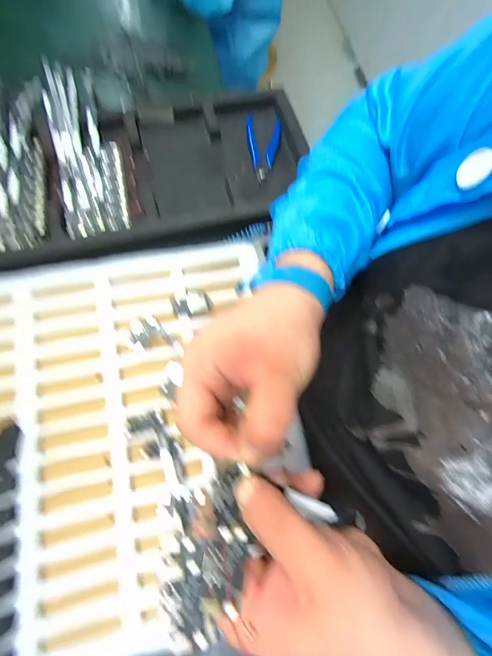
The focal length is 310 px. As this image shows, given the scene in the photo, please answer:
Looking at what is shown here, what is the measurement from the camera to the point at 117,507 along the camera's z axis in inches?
10.88

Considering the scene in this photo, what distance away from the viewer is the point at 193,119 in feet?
1.46

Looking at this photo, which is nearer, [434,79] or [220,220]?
[434,79]

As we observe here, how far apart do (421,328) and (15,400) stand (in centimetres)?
34.7

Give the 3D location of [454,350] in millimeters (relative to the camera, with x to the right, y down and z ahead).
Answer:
(124, 13, 191)

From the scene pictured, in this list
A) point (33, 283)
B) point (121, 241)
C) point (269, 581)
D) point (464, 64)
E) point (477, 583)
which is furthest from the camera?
point (121, 241)

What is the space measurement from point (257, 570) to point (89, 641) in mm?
193

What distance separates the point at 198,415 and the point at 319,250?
0.14 metres

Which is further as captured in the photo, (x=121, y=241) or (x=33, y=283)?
(x=121, y=241)

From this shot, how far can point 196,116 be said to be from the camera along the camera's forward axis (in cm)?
44.2

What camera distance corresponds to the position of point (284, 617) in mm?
153

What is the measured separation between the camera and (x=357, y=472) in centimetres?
26.2

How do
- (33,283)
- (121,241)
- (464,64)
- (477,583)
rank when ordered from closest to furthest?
1. (477,583)
2. (464,64)
3. (33,283)
4. (121,241)

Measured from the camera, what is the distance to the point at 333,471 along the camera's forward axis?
0.919ft

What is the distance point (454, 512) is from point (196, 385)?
0.598ft

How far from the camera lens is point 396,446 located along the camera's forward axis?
0.729 feet

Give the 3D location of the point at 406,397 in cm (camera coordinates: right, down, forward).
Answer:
(11.2, 4.8, 22.3)

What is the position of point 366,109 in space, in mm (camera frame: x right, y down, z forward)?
(112, -207, 288)

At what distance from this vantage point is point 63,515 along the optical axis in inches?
10.69

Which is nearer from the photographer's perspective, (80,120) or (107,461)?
(107,461)

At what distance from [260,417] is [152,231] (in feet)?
1.00

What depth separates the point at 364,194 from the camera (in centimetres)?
26.3

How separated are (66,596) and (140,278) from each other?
0.28m
